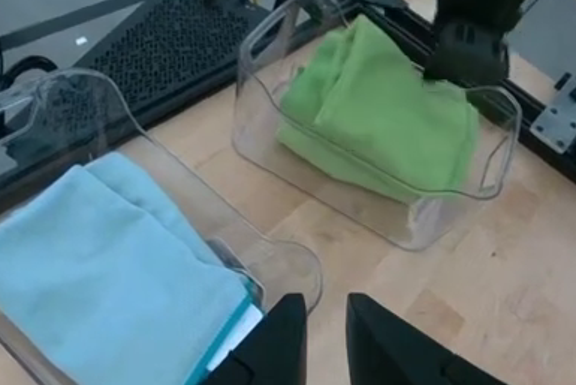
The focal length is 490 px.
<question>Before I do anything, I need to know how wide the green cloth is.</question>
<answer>Around 13.1 cm</answer>
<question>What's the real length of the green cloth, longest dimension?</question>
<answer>Around 18.8 cm</answer>
